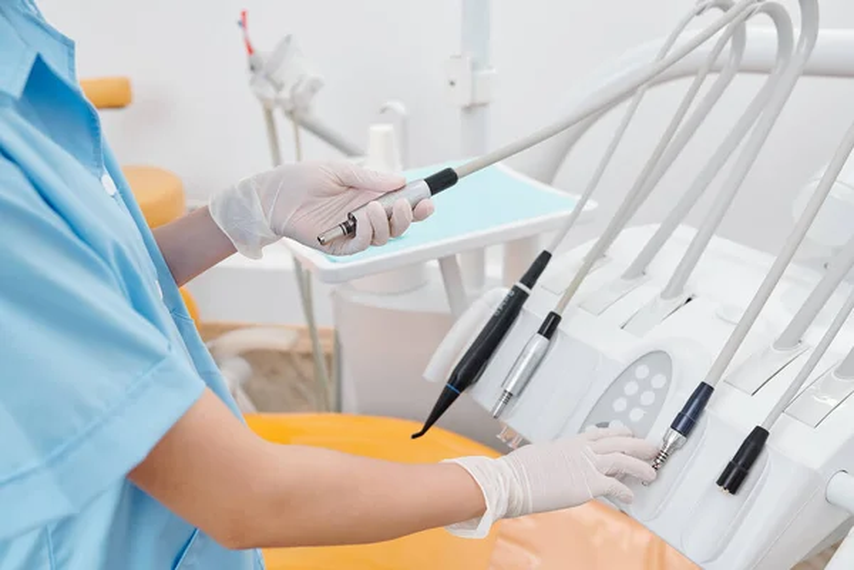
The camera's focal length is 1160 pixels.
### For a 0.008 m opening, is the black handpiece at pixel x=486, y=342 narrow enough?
No

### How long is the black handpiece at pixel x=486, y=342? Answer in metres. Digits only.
0.196

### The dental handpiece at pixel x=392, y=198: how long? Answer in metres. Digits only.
0.117

